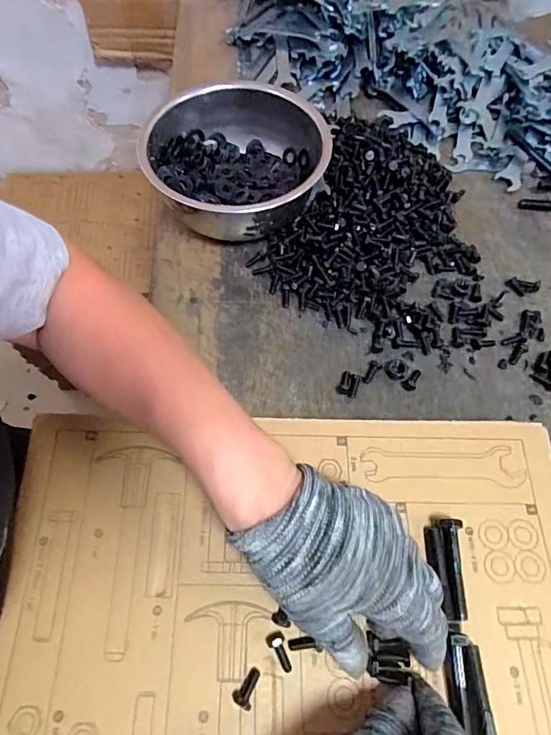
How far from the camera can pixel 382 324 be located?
0.417 metres

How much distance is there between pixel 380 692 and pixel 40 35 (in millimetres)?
906

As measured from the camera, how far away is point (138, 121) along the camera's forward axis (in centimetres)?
84.3

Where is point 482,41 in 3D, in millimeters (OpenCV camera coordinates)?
(257, -407, 586)

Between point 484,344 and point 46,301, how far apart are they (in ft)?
1.152

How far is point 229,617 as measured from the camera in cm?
29.7

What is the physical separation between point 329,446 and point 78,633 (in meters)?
0.202

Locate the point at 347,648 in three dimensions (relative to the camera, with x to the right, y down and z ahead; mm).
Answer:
(40, 157, 267)

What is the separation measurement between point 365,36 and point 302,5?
0.111 metres

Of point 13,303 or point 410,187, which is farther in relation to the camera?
point 410,187

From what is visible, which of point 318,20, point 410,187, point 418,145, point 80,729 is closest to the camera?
point 80,729

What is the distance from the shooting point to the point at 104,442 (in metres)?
0.336

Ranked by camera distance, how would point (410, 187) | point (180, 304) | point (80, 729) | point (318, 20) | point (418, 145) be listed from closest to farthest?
point (80, 729)
point (180, 304)
point (410, 187)
point (418, 145)
point (318, 20)

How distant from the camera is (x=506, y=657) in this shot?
29.8 cm

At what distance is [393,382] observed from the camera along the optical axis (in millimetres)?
397

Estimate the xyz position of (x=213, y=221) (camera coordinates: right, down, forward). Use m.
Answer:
(-0.057, -0.132, 0.417)

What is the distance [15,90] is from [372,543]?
914mm

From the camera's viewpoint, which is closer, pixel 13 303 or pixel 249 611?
pixel 13 303

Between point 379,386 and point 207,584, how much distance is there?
7.96 inches

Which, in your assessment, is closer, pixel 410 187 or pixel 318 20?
pixel 410 187

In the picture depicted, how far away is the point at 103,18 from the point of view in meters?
0.669

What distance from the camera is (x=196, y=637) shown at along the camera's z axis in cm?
29.2

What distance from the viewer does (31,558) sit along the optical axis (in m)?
0.303
